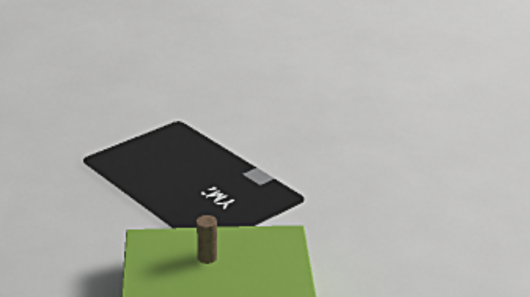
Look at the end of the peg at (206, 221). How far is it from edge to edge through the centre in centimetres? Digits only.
0.7

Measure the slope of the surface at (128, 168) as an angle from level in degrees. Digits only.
0

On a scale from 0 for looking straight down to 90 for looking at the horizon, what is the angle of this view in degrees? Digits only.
59

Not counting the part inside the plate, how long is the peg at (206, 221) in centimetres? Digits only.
1.6

